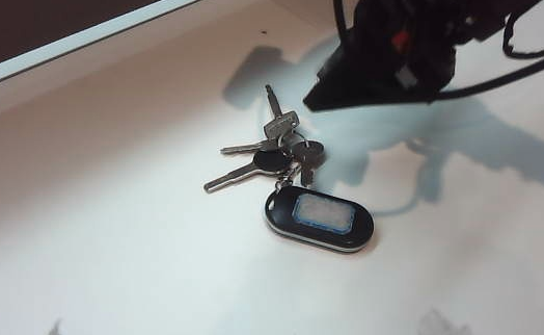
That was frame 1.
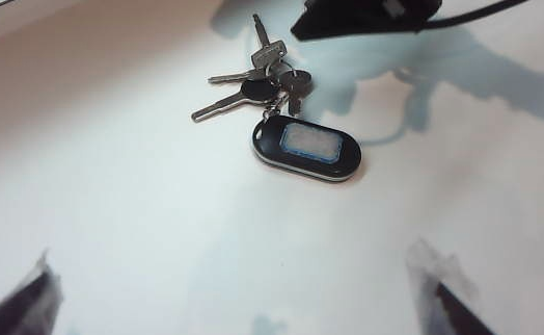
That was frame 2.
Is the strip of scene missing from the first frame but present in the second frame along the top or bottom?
Bottom.
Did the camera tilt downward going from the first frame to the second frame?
Yes.
